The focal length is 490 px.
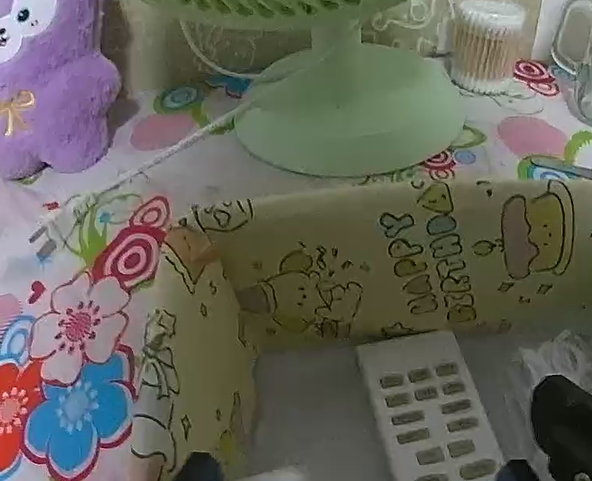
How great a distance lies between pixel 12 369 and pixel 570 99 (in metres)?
0.460

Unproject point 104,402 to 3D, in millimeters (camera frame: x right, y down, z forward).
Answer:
(-101, 79, 228)

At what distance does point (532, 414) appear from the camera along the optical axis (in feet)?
0.336

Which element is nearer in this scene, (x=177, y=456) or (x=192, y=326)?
(x=177, y=456)

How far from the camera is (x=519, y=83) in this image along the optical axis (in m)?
0.392

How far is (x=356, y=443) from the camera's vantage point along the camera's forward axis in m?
0.190

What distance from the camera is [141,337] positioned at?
252 millimetres

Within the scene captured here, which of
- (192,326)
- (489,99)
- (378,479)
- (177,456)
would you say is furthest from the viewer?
(489,99)

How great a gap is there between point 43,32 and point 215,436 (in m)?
0.317

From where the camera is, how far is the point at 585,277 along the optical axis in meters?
0.182

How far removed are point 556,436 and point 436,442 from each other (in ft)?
0.300

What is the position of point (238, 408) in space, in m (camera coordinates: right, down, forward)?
(-0.023, 0.064, 0.181)

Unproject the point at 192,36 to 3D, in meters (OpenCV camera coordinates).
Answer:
(-0.096, -0.187, 0.410)

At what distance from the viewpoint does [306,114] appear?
340 mm

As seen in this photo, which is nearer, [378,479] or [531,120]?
[378,479]

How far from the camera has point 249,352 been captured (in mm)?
203

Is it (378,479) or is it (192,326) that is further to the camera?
(378,479)

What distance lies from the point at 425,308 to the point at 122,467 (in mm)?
158

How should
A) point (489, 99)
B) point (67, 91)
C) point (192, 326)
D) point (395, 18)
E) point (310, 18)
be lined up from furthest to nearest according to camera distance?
point (395, 18) > point (489, 99) > point (67, 91) > point (310, 18) > point (192, 326)

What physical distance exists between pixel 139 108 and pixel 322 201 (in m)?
0.326

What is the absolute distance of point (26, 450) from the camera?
8.40 inches

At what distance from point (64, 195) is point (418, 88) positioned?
281mm

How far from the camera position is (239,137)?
362 millimetres
